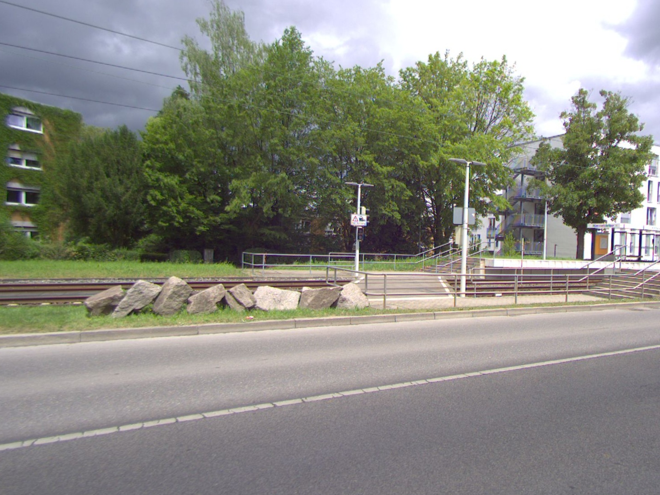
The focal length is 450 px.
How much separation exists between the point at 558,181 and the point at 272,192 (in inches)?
839

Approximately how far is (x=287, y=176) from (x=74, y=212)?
13822mm

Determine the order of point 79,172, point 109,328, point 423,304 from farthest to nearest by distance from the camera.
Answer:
point 79,172 → point 423,304 → point 109,328

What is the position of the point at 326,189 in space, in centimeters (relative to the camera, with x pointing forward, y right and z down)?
(3044, -17, -381)

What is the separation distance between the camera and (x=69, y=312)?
303 inches

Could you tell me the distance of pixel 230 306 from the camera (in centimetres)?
854

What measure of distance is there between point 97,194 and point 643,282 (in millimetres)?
27430

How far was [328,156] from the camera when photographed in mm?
38441

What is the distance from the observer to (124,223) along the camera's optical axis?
101 feet

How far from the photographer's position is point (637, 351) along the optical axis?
6.37 m

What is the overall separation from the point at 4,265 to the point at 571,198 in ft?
108

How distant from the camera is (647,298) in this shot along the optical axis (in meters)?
12.9

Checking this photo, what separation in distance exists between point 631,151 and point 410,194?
16431 mm

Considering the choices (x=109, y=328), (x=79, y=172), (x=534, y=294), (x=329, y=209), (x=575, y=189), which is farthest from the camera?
(x=329, y=209)

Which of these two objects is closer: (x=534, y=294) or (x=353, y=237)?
(x=534, y=294)

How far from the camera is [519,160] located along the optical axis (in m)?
52.4

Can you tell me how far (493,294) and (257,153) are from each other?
735 inches

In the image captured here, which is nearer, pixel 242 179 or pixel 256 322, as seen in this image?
pixel 256 322

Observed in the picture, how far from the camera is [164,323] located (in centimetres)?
757

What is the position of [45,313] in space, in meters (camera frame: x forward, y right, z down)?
(7.70, -4.57, 1.03)

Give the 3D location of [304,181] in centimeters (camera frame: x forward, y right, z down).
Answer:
(3731, -199, -523)

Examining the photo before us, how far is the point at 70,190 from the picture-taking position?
28.3 m

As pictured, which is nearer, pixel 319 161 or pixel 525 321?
pixel 525 321
